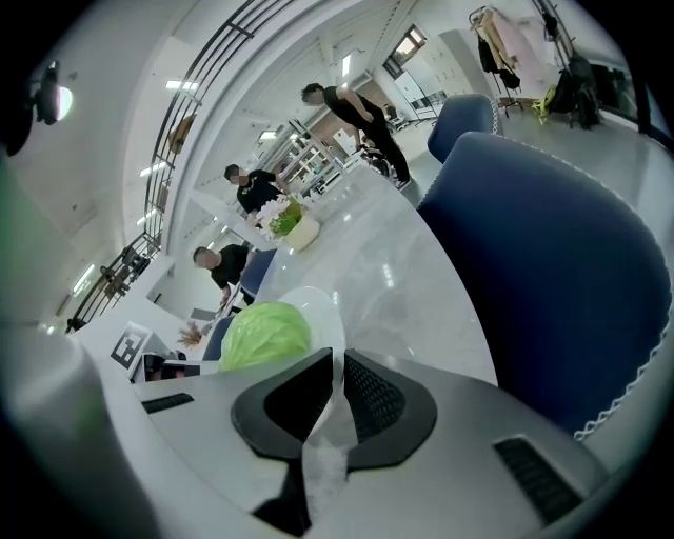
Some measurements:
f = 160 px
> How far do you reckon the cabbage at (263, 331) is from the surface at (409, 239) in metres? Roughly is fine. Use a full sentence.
A string stretched from the cabbage at (263, 331) to the surface at (409, 239) would measure 0.2 meters.
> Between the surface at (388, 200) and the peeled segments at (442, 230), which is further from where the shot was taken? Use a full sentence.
This photo doesn't show any peeled segments.
